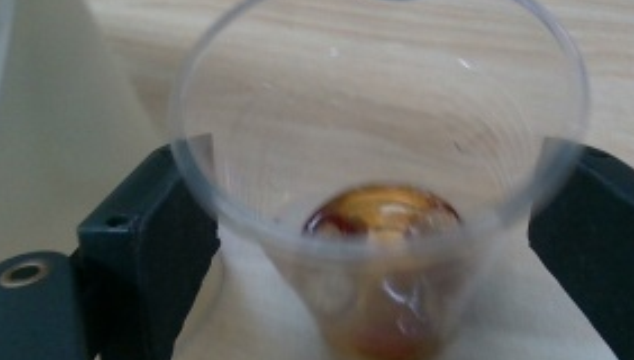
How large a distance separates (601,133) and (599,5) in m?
0.08

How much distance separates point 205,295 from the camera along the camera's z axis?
0.548 feet

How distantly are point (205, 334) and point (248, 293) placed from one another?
1.8 centimetres

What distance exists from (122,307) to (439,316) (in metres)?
0.10

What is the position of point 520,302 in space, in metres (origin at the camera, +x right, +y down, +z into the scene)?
(0.062, 0.037, 0.149)

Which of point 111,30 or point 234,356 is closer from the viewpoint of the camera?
point 234,356

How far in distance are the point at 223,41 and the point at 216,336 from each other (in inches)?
5.72

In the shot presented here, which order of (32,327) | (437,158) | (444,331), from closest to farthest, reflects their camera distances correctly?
(32,327) < (444,331) < (437,158)

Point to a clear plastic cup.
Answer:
(378,174)

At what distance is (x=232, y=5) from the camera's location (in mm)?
262

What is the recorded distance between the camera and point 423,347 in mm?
144

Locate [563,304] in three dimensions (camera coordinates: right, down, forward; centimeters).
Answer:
(7.4, 3.7, 14.7)

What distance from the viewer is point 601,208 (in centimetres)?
8.3

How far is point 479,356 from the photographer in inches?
5.62

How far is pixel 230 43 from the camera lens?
0.24 m

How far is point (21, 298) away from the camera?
62 millimetres

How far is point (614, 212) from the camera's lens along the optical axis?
7.9 centimetres

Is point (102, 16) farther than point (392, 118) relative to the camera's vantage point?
Yes
